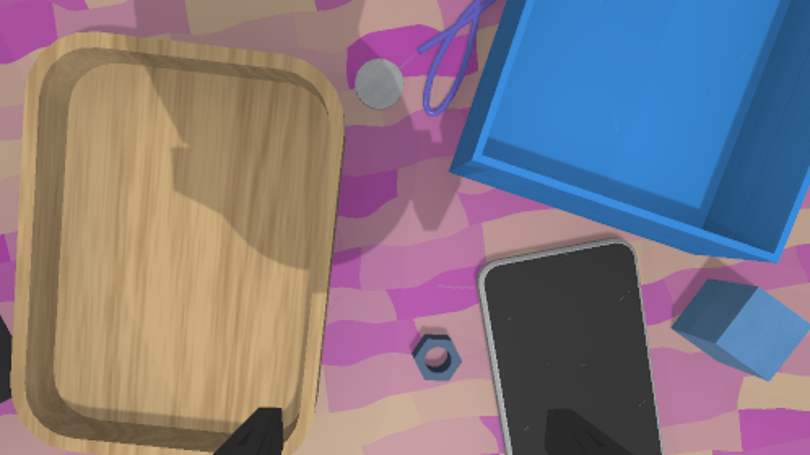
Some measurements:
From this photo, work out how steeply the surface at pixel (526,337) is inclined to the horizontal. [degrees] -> approximately 0 degrees
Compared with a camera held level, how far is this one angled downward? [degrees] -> approximately 84 degrees
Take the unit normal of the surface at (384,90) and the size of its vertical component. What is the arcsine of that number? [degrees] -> approximately 90 degrees
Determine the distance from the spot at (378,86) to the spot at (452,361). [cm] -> approximately 12.9 cm
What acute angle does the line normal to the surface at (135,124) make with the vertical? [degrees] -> approximately 0 degrees
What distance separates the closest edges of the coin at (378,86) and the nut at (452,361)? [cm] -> approximately 10.6 cm
